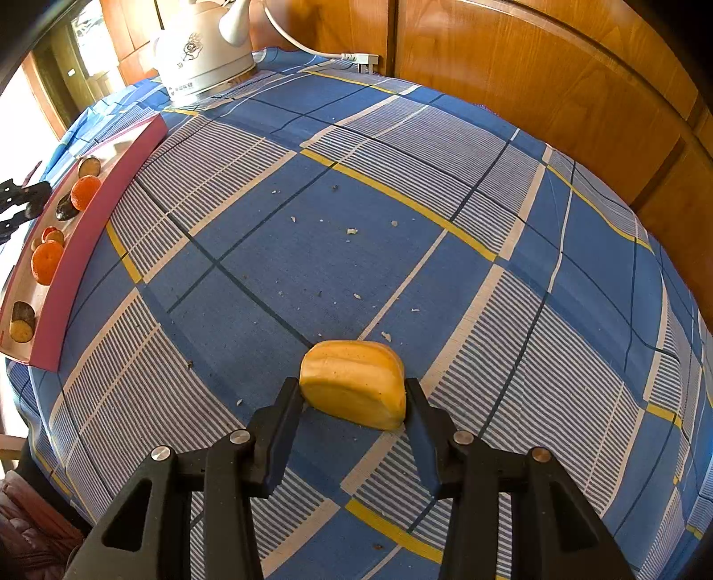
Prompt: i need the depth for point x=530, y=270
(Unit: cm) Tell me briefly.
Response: 14.6 cm.

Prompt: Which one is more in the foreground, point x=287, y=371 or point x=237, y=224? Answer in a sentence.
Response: The nearer one is point x=287, y=371.

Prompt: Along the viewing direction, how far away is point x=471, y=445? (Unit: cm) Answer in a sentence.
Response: It's about 7.1 cm away.

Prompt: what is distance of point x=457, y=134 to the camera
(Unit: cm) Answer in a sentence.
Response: It's about 19.9 cm away.

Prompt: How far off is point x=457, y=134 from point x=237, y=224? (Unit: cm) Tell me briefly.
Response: Approximately 20.5 cm.

